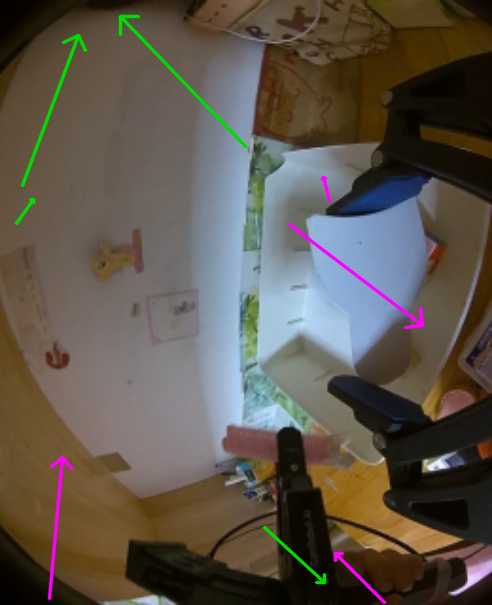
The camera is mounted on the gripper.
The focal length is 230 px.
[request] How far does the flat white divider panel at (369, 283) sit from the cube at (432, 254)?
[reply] About 4.7 inches.
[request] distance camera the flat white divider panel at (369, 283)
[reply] About 3.8 inches.
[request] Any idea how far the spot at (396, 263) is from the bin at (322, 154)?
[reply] About 6.7 inches.
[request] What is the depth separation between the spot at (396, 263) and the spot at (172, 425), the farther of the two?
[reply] About 10.5 inches.
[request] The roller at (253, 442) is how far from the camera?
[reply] About 6.1 inches.
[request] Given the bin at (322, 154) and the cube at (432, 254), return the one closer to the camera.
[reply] The cube.
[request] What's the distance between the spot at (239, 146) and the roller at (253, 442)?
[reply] About 12.1 inches.
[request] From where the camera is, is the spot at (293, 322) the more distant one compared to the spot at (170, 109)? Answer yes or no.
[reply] Yes.
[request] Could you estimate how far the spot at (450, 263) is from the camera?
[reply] About 7.0 inches.
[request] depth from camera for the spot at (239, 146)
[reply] About 9.4 inches.
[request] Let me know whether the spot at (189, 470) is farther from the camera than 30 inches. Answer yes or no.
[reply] No.
